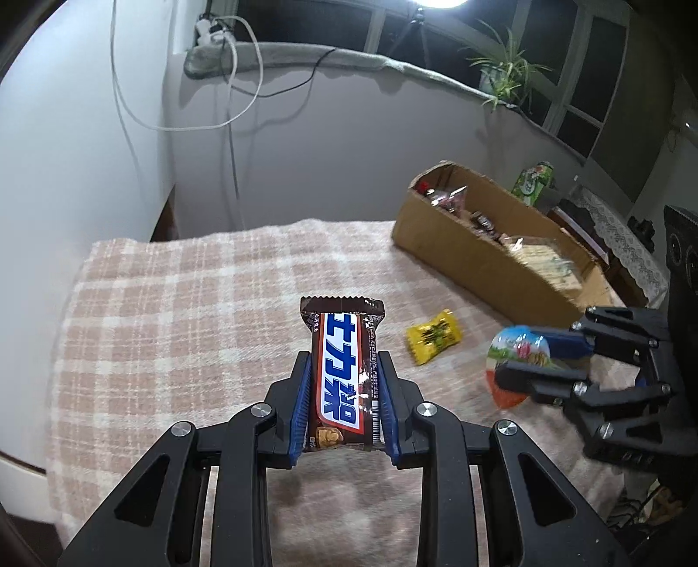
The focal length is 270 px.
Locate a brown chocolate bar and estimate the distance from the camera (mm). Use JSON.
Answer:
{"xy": [343, 371], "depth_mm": 104}

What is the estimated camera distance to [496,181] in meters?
0.791

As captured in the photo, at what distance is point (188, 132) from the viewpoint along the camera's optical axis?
440mm

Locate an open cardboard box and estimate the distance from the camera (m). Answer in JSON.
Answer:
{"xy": [476, 257], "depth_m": 0.209}

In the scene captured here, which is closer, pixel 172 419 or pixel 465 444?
pixel 465 444

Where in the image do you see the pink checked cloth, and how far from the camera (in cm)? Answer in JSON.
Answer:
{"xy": [196, 305], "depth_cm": 17.5}

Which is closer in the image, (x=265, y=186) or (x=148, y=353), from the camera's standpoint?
(x=148, y=353)

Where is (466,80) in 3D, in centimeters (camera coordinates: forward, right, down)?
(53.1, 34.7, -59.8)

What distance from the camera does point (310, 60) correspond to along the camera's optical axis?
1.317ft

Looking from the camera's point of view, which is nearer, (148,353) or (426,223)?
(148,353)

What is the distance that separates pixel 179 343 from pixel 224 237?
0.367ft

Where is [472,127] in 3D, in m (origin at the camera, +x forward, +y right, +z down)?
(0.609, 0.369, -0.469)

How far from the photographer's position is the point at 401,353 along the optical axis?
7.26 inches

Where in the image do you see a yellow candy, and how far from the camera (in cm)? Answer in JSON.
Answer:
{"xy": [433, 336], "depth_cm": 18.8}

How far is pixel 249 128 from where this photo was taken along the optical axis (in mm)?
488

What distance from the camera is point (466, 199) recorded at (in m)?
0.335

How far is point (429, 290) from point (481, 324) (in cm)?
5.8

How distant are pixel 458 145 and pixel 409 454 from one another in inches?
31.92

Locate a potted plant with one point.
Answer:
[502, 70]

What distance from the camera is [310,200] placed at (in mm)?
677

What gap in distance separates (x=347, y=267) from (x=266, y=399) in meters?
0.156

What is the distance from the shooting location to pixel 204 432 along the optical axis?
7.0cm
